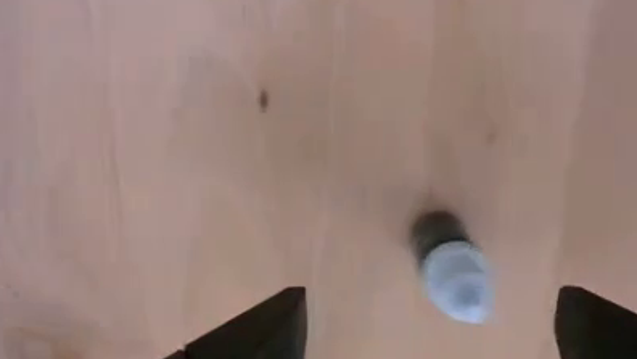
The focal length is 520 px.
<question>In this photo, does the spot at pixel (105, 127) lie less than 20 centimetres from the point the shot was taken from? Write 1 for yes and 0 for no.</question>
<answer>1</answer>
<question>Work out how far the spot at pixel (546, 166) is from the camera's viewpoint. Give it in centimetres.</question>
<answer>16 centimetres</answer>
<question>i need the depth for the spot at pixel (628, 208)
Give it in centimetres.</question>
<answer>16 centimetres</answer>
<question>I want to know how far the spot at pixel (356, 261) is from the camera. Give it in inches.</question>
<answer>7 inches</answer>
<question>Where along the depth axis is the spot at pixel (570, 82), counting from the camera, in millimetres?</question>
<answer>150 millimetres</answer>
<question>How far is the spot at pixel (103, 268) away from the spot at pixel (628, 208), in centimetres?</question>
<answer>17 centimetres</answer>
